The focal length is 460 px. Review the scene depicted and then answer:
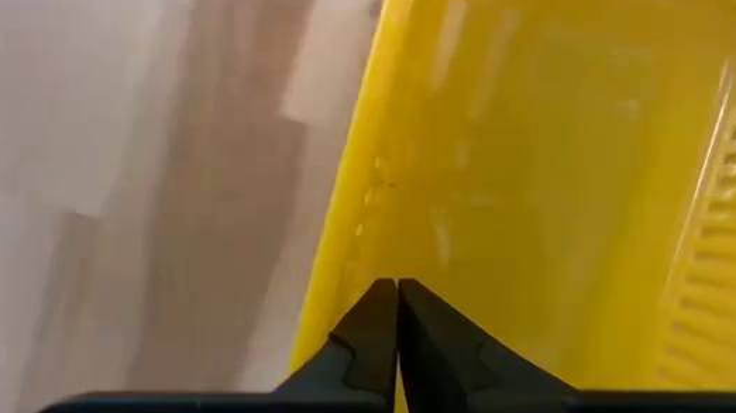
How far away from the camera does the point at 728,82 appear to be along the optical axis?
0.150 meters

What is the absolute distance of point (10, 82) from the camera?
0.135m

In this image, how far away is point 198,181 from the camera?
0.140 meters

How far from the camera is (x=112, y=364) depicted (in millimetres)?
141

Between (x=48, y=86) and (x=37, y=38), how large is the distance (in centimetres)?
1.4

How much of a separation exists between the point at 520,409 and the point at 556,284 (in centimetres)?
11.5

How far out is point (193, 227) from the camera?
0.141 m

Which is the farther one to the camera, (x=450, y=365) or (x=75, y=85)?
(x=75, y=85)

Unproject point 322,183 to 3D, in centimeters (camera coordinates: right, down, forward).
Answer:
(-1.4, -0.7, 14.2)

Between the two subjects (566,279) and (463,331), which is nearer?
(463,331)

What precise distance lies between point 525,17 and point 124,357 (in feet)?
0.538

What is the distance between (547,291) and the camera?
0.150 meters

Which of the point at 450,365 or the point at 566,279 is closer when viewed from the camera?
the point at 450,365

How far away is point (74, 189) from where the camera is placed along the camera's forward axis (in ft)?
0.451

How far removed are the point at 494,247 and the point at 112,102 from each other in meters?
0.127

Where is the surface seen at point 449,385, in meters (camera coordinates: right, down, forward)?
(0.012, 0.026, 0.066)

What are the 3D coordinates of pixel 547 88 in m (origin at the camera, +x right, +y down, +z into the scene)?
(0.057, -0.037, 0.145)

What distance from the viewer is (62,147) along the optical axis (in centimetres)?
13.7

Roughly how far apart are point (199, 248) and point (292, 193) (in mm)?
34

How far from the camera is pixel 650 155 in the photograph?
0.151 metres
